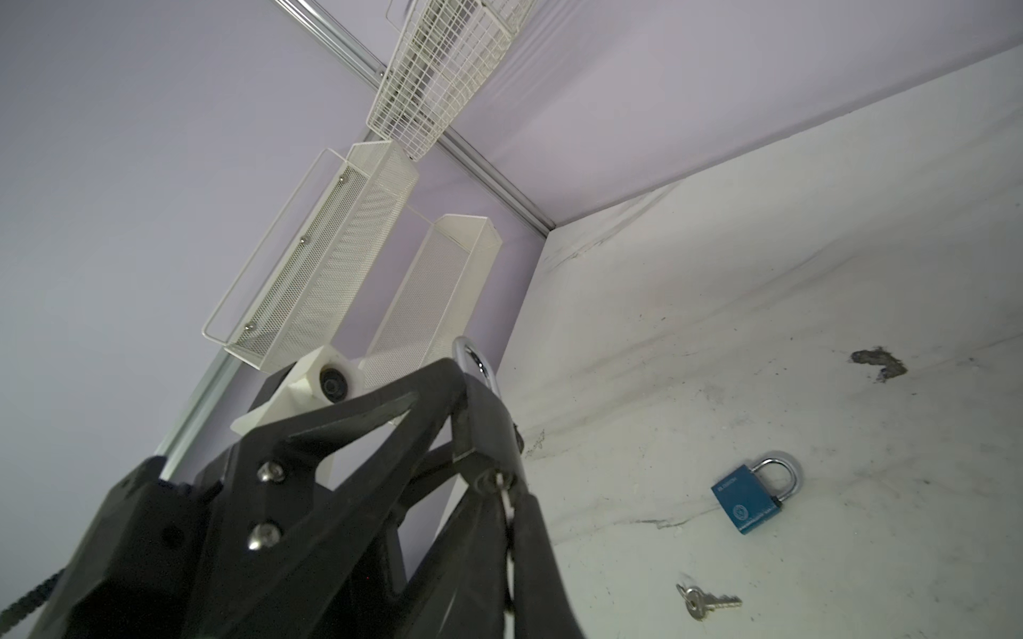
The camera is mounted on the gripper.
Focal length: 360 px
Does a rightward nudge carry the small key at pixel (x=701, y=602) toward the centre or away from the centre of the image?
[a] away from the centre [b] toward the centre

a

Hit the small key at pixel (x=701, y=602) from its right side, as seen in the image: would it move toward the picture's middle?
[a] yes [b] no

a

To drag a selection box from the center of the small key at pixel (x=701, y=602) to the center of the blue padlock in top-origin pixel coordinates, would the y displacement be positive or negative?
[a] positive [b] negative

b

